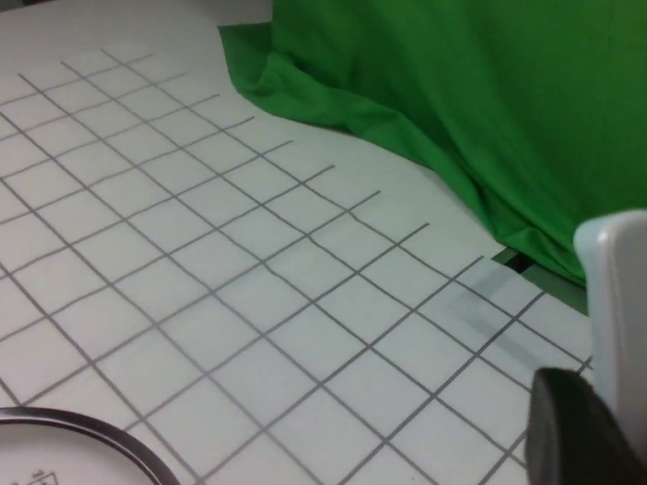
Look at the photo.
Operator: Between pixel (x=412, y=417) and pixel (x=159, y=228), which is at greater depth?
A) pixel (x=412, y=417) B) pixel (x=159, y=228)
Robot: B
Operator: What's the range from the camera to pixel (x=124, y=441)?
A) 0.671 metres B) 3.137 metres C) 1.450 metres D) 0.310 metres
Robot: D
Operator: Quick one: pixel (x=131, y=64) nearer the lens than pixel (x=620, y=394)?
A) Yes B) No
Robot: B
